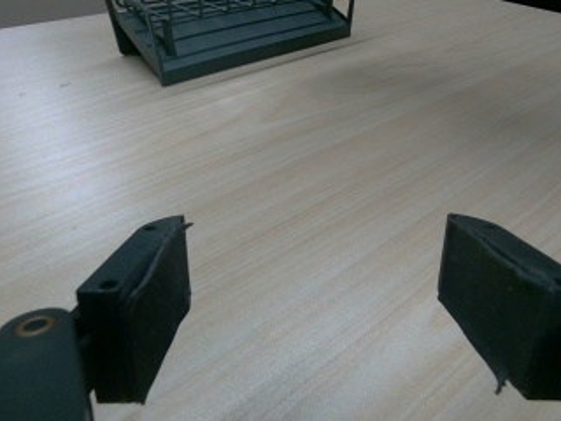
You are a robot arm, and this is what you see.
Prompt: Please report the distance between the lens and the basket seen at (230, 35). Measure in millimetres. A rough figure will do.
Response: 360

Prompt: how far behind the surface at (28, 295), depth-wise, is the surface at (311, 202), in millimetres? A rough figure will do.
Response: 50

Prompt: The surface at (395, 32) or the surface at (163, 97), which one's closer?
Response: surface at (163, 97)

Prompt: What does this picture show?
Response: A light wood-grain tabletop seen between two dark gripper fingers, with part of a dark wire rack or basket at the top.

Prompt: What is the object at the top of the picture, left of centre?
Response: A dark wire rack or basket

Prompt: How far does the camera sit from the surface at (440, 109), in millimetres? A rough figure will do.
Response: 306

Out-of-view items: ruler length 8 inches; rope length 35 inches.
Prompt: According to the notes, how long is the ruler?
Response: 8 inches

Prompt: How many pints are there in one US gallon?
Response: There are 8 pints in one US gallon.

